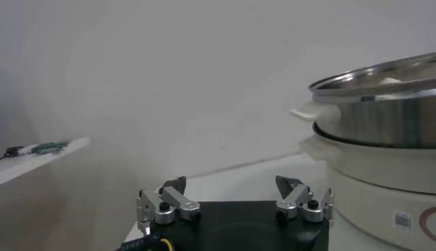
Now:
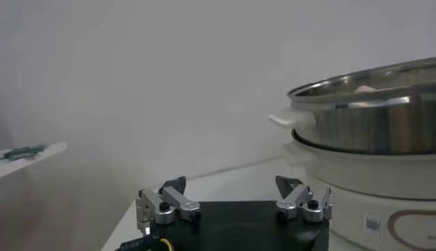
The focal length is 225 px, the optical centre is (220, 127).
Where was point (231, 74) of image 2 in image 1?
[247, 69]
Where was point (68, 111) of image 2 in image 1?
[88, 108]
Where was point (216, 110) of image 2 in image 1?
[232, 106]
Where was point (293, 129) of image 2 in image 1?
[315, 124]
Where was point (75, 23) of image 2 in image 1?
[94, 21]
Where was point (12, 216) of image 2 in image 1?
[39, 208]
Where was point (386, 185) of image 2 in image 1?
[417, 181]
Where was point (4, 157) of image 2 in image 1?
[32, 151]
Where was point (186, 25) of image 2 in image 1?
[202, 20]
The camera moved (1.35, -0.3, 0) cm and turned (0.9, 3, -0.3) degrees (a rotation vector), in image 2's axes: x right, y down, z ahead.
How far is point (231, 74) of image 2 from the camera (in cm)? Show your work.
In image 1: (247, 69)
Lens distortion: small
Without the rotation = (247, 69) rotated by (-0.9, -3, 0.3) degrees = (235, 73)
Shift in x = 235 - 231 = 4 px, too small to triangulate
Depth ≈ 62.8 cm
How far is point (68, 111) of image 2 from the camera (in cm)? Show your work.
In image 1: (88, 108)
Lens distortion: small
Without the rotation = (88, 108) rotated by (-0.9, -3, 0.3) degrees = (72, 110)
Shift in x = 72 - 68 = 4 px, too small to triangulate
Depth ≈ 62.8 cm
